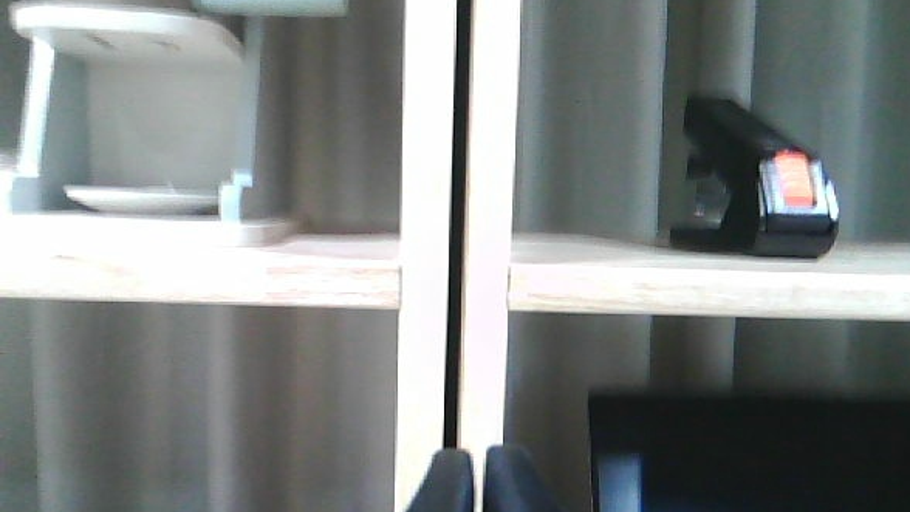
| approach-axis distance from the fingertips to the stapler at x=757, y=200 | 26.0 cm. |
| fingertips → the plate at x=147, y=200 | 32.4 cm. |
